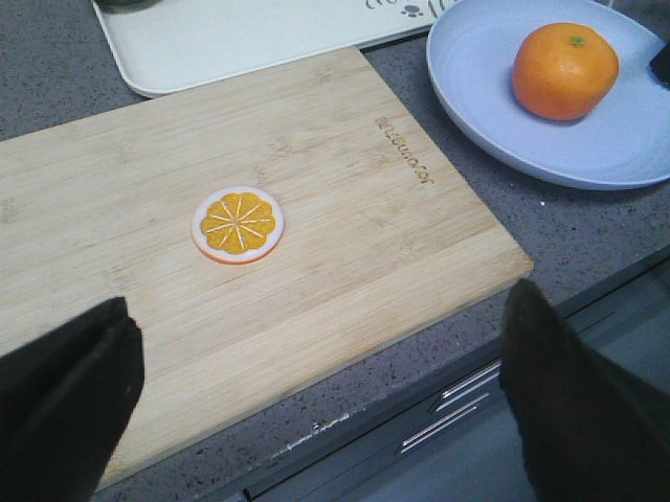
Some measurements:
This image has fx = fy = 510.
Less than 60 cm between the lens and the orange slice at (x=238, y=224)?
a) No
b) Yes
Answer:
b) Yes
